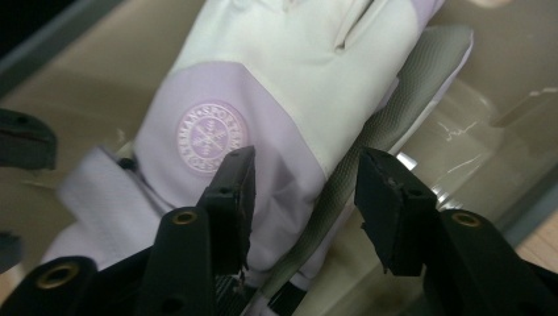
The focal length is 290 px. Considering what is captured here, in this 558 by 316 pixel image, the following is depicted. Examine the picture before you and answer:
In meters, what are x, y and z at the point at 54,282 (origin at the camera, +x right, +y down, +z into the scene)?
(-0.042, 0.024, 0.054)

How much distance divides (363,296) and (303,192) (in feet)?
0.29

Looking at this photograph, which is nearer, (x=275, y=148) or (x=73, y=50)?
(x=275, y=148)

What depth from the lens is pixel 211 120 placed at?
0.11 m

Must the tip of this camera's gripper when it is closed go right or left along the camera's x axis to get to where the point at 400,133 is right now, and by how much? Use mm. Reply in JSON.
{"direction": "right", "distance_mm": 45}

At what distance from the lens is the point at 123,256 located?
101 millimetres

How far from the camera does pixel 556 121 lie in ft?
0.45

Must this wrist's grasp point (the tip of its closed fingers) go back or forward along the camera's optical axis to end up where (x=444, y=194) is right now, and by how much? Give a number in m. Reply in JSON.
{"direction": "forward", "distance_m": 0.046}

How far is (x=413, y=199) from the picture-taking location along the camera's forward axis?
0.217 feet

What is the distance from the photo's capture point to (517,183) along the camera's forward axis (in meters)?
0.15

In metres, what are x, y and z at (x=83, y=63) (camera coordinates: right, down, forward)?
(-0.106, -0.052, 0.155)

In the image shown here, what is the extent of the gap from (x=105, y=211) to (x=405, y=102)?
134 millimetres

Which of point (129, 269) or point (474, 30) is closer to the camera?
point (129, 269)

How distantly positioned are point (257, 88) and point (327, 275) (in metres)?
0.11

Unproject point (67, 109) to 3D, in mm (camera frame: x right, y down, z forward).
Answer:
(-123, -29, 166)

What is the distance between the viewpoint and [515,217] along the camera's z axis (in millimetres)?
78

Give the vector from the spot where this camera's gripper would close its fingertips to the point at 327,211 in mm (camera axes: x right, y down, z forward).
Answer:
(11, 14, 6)

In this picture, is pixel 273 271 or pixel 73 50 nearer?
pixel 273 271

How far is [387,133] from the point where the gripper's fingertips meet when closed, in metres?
0.05

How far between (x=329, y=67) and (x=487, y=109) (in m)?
0.12

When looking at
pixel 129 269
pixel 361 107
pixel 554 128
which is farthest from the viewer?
pixel 554 128

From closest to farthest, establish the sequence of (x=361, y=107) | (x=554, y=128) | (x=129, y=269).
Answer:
1. (x=129, y=269)
2. (x=361, y=107)
3. (x=554, y=128)

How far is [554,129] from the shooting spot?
0.14 m

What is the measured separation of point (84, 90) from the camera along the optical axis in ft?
0.54

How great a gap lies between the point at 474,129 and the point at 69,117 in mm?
239

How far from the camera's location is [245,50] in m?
0.12

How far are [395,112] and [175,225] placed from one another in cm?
10.5
